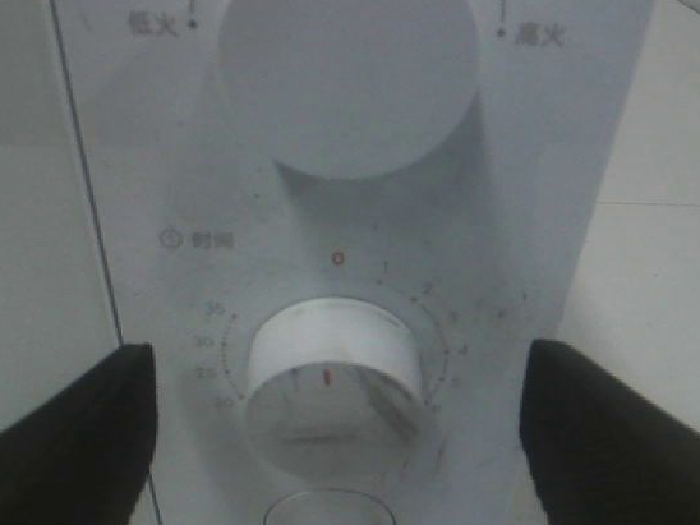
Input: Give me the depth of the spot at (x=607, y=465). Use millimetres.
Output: about 93 mm
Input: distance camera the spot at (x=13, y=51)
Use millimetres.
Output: about 102 mm
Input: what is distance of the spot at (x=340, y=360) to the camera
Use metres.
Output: about 0.120 m
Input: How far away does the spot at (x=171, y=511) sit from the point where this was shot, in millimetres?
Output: about 176 mm
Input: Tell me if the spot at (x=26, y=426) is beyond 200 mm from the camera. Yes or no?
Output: no
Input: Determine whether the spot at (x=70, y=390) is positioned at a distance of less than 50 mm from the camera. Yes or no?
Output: no
